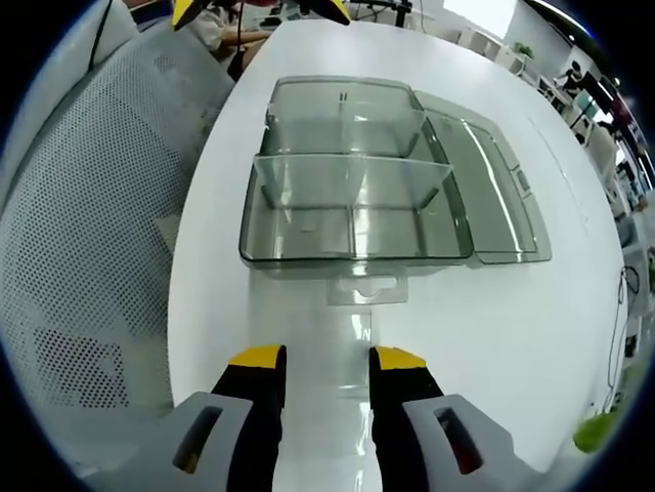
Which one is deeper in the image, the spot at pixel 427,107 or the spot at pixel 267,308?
The spot at pixel 427,107 sits farther back.

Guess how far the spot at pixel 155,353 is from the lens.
Around 0.125 m.

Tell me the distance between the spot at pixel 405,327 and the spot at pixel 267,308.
roughly 0.089 m

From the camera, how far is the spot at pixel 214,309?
It's roughly 0.128 m from the lens.

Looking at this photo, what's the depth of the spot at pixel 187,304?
Around 0.127 m.

